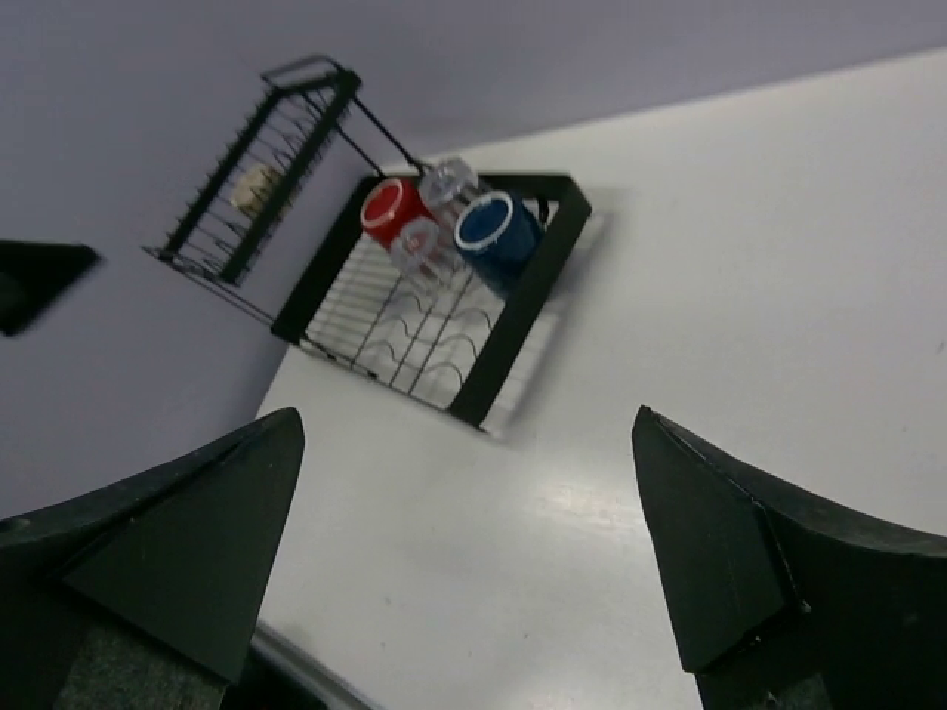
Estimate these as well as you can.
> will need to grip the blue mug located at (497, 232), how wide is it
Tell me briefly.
About 9.0 centimeters.
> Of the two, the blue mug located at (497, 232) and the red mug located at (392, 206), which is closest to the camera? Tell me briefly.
The blue mug.
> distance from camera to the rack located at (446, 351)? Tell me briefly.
Maybe 66.7 centimeters.
